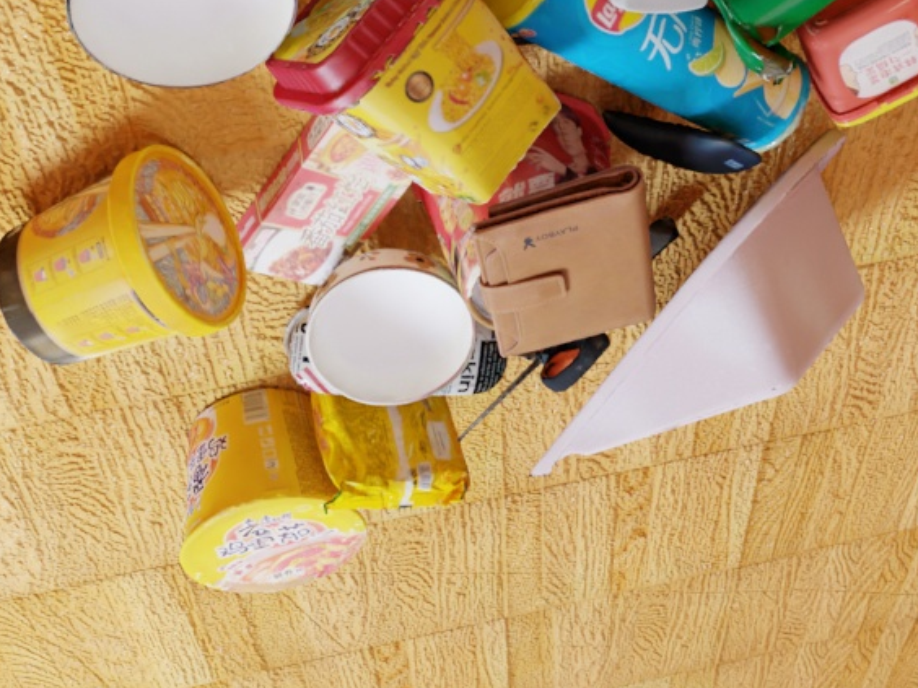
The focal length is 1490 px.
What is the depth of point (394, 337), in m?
0.979
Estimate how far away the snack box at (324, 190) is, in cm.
96.9
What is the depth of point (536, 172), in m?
0.917
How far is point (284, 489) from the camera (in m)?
1.085
